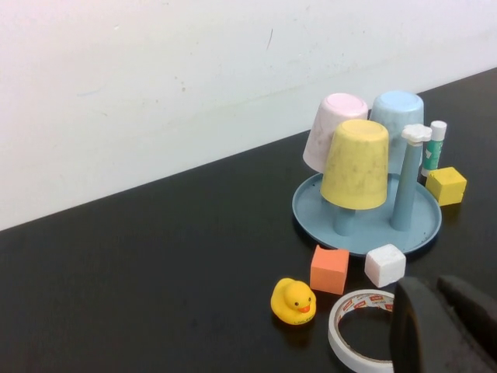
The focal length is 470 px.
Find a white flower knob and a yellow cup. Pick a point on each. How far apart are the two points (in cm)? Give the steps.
White flower knob: pixel (417, 134), depth ≈ 54.1 cm
Yellow cup: pixel (356, 165), depth ≈ 52.5 cm
Difference across the image ≈ 8.0 cm
Depth difference = 54.1 − 52.5 = 1.6 cm
Total distance = √(difference across the image² + depth difference²) = √(8.0² + 1.6²) = 8.2 cm
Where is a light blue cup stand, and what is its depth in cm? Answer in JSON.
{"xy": [426, 225], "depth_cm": 63.3}
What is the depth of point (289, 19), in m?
0.733
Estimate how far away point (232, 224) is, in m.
0.643
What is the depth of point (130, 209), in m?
0.675
